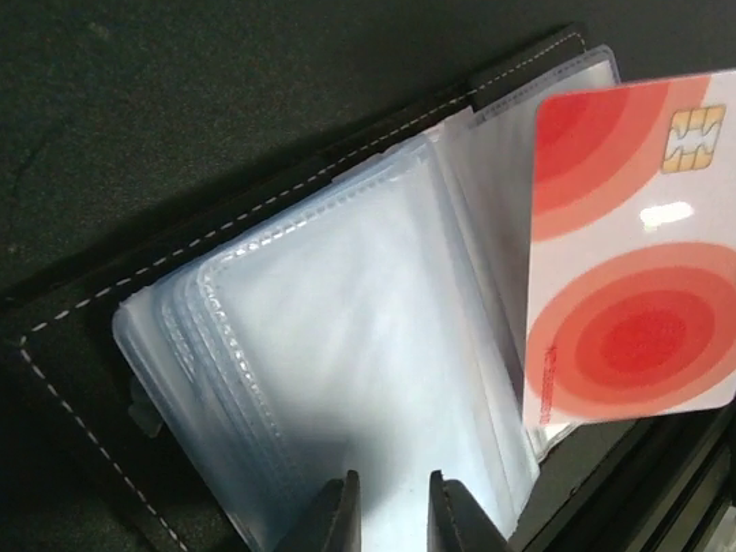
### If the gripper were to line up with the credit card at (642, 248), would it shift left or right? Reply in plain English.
For the credit card at (642, 248), it's right.

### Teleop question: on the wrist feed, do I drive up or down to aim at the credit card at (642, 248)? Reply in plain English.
Shift up, then it points at the credit card at (642, 248).

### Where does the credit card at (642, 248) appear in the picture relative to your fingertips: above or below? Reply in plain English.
The credit card at (642, 248) appears above the fingertips in the picture.

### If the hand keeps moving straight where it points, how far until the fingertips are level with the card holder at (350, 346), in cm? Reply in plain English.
Roughly 1.1cm ahead of the tips.

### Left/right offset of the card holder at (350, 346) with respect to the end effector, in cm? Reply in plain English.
Roughly 0.8cm left for the card holder at (350, 346).

